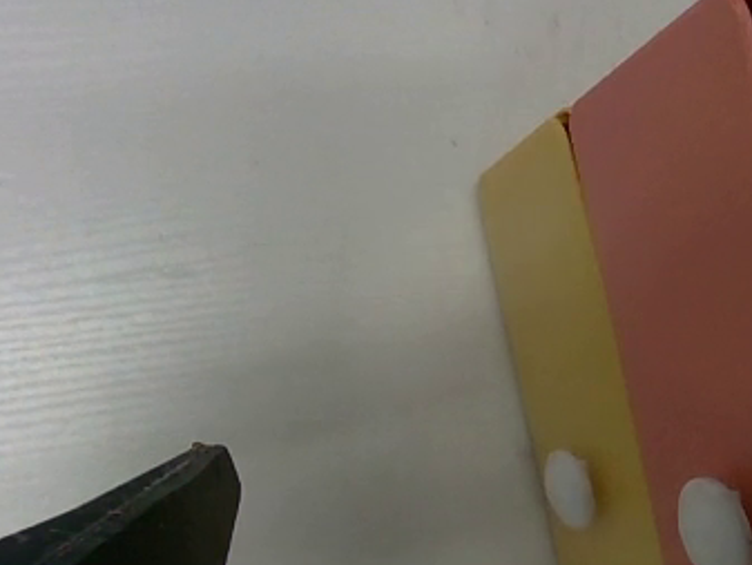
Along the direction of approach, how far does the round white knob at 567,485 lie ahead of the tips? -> The round white knob at 567,485: 4.1 centimetres.
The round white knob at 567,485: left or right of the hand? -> Right.
